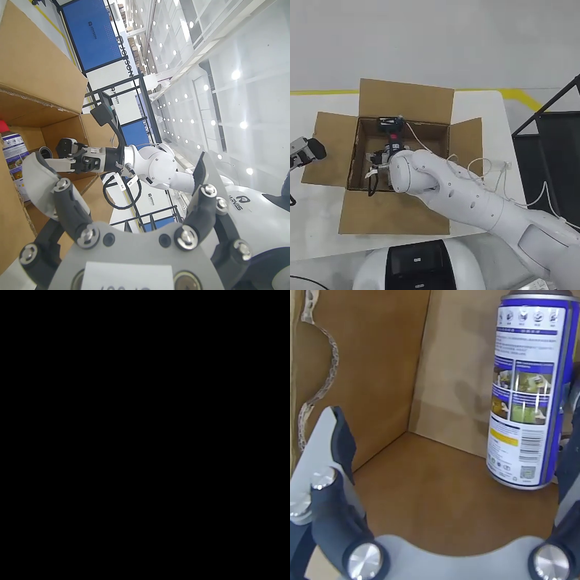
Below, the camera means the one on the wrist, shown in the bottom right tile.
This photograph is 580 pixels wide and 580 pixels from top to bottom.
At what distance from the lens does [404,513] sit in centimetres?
21.8

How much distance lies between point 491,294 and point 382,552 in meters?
0.222

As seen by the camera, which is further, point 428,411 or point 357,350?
point 428,411

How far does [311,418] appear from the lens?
16.7cm

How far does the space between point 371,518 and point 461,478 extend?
90mm

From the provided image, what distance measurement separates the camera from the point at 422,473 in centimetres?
25.6

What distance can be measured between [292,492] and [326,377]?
0.304 ft

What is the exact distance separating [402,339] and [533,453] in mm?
149

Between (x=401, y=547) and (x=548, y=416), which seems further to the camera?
(x=548, y=416)

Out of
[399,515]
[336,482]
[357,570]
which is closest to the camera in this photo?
[357,570]

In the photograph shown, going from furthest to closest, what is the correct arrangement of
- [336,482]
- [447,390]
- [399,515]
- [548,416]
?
[447,390] → [399,515] → [548,416] → [336,482]

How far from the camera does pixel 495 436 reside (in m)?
0.209

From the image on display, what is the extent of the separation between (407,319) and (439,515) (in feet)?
0.556

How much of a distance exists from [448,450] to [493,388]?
0.111 m

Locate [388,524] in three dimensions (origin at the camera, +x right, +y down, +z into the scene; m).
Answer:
(-0.037, 0.069, 0.210)

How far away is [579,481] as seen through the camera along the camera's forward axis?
0.237ft

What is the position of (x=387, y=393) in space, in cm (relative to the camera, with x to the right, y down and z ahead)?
(-4.6, -3.8, 23.3)

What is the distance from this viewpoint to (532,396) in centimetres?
17.6

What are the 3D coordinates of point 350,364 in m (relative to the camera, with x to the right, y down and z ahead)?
(-0.060, -0.048, 0.173)

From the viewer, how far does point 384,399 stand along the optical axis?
0.762ft

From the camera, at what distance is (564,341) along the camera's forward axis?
0.514 ft

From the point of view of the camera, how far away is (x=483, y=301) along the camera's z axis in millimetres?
213

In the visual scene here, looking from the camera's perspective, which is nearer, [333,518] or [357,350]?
[333,518]
